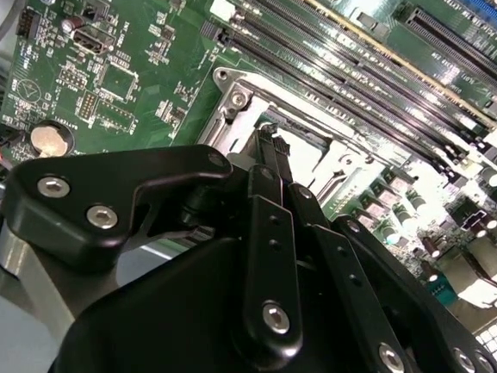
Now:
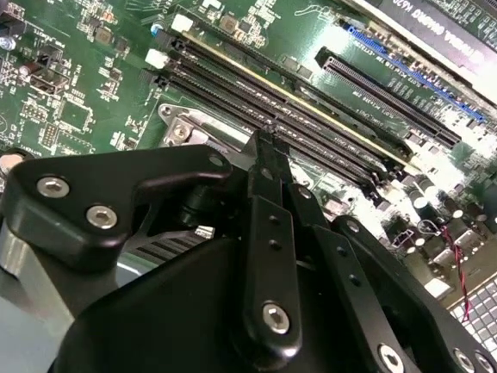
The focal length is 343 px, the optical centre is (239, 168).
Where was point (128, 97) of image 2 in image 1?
[180, 60]
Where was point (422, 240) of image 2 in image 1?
[495, 223]
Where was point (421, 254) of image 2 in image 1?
[490, 239]
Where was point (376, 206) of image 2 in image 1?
[452, 183]
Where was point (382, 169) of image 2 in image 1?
[455, 142]
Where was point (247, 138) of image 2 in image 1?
[310, 107]
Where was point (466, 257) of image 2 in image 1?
out of view
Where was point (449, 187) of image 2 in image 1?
out of view
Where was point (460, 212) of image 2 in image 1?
out of view
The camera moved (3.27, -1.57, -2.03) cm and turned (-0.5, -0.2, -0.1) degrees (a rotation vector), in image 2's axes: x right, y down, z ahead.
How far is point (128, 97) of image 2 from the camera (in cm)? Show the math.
Same point in image 1: (180, 60)
Lens distortion: small
Corrected for the turn = (180, 60) rotated by (0.5, 0.2, 0.1) degrees = (181, 57)
Shift in x = 181 - 128 = 53 px
Pixels from centre = 181 - 239 = -58 px
Depth = (focal length × move right - pixels from centre × move ahead) / shift = (343 × 3.27 - (-58) × (-2.03)) / 53 = (1121.61 - 117.74) / 53 = 1003.87 / 53 = 18.9 cm
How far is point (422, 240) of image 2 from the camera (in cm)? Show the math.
Same point in image 1: (495, 223)
Lens distortion: small
Corrected for the turn = (495, 223) rotated by (0.5, 0.2, 0.1) degrees = (496, 221)
Shift in x = 496 - 422 = 74 px
Pixels from centre = 496 - 239 = 257 px
Depth = (focal length × move right - pixels from centre × move ahead) / shift = (343 × 3.27 - 257 × (-2.03)) / 74 = (1121.61 - (-521.71)) / 74 = 1643.32 / 74 = 22.2 cm
